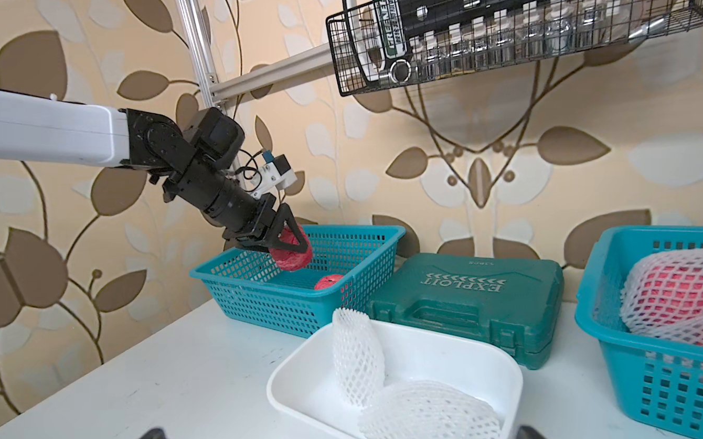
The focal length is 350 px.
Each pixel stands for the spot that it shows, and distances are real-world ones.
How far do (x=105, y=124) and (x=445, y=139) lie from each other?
1.561ft

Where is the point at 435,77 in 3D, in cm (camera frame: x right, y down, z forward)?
(9.9, -15.6, 43.9)

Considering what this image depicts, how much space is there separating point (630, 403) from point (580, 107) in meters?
0.34

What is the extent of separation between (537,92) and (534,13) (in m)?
0.17

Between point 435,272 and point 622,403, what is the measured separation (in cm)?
28.6

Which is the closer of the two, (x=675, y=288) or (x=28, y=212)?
(x=675, y=288)

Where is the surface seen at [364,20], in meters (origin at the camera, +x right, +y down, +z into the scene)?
(0.015, -0.227, 0.457)

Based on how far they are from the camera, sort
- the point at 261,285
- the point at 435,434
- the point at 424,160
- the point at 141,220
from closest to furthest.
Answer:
the point at 435,434, the point at 261,285, the point at 424,160, the point at 141,220

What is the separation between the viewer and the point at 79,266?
63.8 cm

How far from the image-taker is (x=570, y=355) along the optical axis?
0.43m

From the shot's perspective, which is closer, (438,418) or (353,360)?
(438,418)

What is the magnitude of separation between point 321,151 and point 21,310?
60.3 centimetres

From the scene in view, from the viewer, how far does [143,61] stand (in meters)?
0.75

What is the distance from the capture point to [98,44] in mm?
682

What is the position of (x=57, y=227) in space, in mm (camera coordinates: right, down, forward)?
(-533, 14, 613)

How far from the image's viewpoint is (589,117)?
1.610ft

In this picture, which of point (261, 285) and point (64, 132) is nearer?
point (64, 132)

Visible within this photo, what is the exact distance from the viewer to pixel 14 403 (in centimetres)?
55.5

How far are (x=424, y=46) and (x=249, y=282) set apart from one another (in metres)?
0.40

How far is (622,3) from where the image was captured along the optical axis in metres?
0.32

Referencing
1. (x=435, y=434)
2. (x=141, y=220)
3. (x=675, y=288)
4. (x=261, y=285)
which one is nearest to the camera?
(x=435, y=434)

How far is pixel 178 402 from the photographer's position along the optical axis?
0.48 m

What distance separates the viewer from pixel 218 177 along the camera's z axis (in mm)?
464
